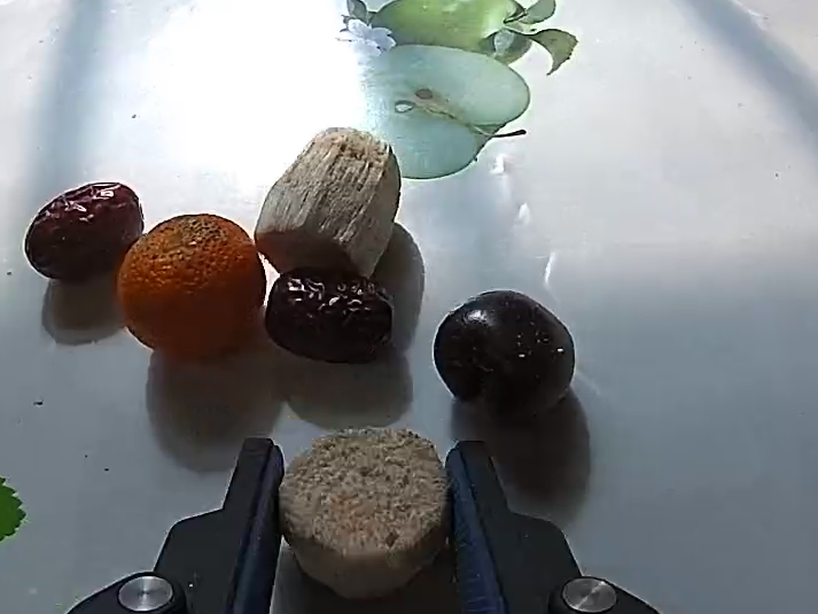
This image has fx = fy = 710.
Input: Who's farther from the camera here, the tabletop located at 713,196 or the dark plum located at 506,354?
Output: Given the tabletop located at 713,196 and the dark plum located at 506,354, the farther one from the lens is the tabletop.
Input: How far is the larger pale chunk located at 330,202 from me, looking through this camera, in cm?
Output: In this image, the depth of the larger pale chunk located at 330,202 is roughly 14.5 centimeters.
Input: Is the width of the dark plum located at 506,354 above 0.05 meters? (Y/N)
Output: N
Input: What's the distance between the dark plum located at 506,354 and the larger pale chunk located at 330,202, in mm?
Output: Between the dark plum located at 506,354 and the larger pale chunk located at 330,202, the distance is 48 millimeters.
